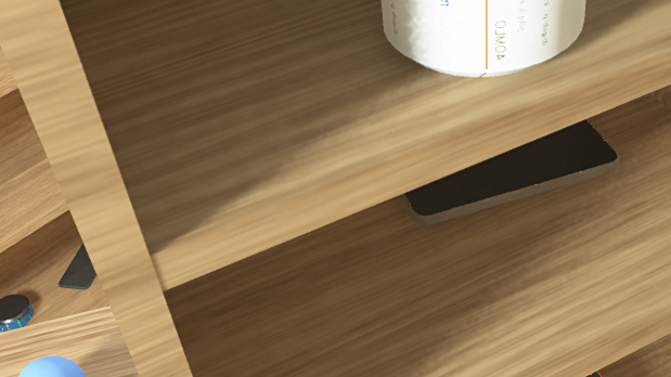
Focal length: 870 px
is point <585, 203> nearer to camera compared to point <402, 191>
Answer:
No
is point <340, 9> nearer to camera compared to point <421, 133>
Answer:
No
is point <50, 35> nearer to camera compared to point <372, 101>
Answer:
Yes
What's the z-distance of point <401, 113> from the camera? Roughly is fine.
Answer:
Around 337 millimetres
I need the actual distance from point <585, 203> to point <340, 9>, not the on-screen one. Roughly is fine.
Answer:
Around 234 millimetres
